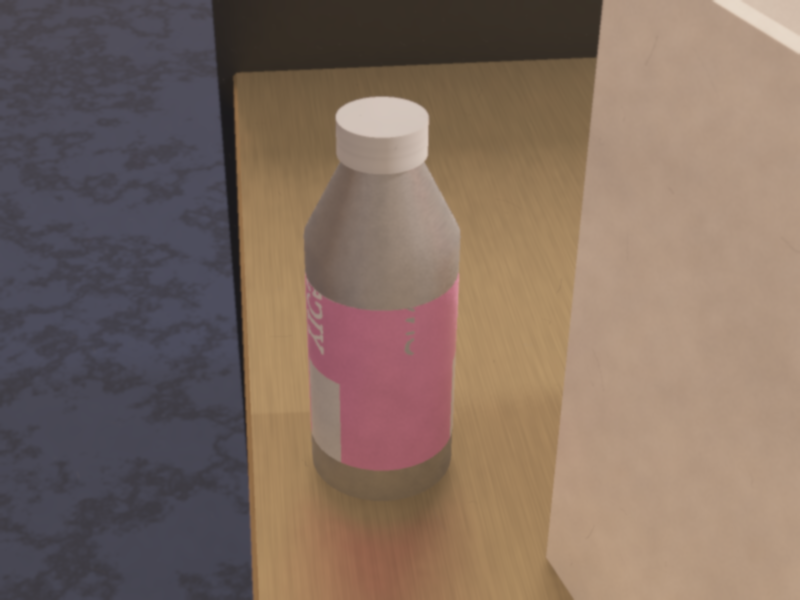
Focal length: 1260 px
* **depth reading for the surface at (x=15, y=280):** 69.2 inches
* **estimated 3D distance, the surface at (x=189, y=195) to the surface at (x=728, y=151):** 67.9 inches
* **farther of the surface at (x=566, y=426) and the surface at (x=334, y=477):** The surface at (x=334, y=477)
